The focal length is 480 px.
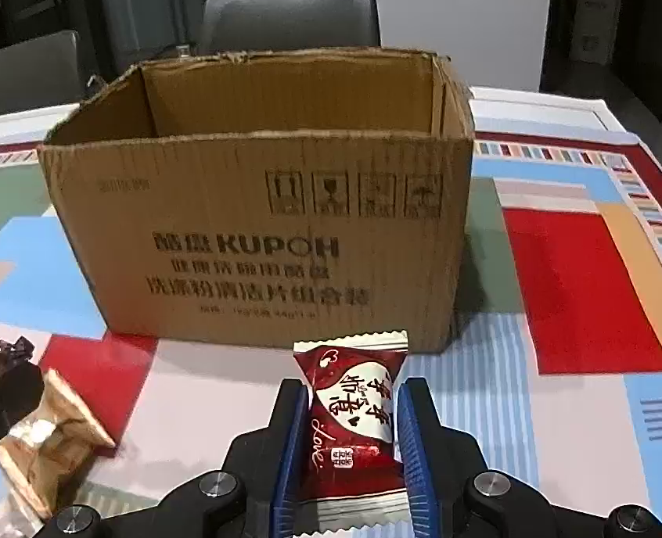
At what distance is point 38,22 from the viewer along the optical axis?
1489 millimetres

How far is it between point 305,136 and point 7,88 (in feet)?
3.13

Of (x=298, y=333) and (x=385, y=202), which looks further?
(x=298, y=333)

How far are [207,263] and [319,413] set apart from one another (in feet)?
0.54

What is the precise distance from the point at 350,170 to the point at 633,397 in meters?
0.23

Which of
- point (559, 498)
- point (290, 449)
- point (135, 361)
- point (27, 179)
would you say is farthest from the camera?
point (27, 179)

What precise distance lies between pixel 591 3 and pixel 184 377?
138.76 inches

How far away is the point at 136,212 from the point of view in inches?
9.52

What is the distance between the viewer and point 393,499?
105mm

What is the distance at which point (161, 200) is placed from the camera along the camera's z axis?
9.23 inches

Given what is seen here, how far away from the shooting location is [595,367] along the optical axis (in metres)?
0.28

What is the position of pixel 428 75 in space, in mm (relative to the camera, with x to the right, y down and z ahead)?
(67, -136, 314)

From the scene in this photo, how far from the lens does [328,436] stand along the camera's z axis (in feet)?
0.36

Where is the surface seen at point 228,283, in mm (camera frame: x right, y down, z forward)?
(-58, 8, 269)

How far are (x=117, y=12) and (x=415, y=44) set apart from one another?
1055 mm

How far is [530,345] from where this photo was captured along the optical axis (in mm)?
297

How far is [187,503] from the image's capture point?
2.81 inches

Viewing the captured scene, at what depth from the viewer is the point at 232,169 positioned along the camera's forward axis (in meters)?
0.22

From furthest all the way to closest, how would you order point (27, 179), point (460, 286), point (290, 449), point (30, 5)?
point (30, 5), point (27, 179), point (460, 286), point (290, 449)

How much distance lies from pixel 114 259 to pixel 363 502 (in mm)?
222

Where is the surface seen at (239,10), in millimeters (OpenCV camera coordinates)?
(-190, -524, 871)

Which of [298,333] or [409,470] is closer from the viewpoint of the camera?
[409,470]

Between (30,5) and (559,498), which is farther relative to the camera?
(30,5)
